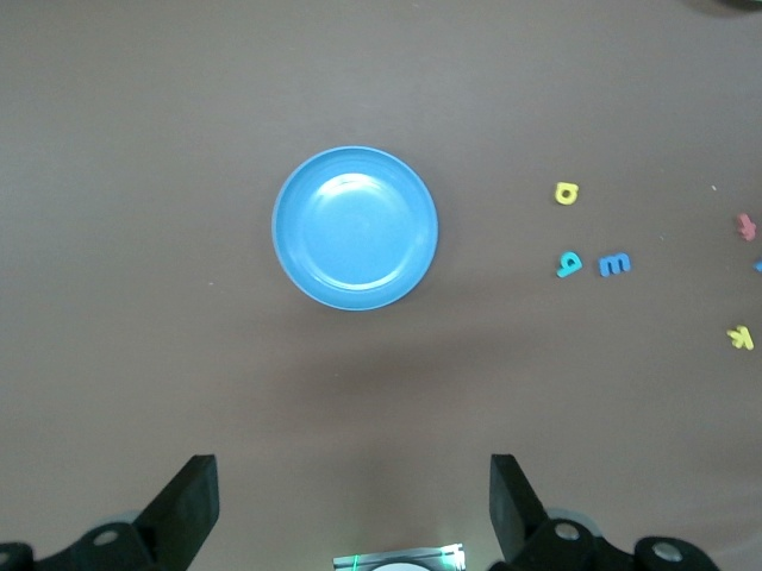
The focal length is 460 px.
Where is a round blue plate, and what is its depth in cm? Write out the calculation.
Position in the image: (355, 227)
Edges: (272, 228), (437, 228)
Apparent size = 437 - 272 = 165 px
Real size: about 19.9 cm
Distance = focal length * real size / apparent size = 460 * 19.9 / 165 = 55.5 cm
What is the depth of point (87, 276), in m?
0.596
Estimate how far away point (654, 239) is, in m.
0.578
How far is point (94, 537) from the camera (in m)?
0.104
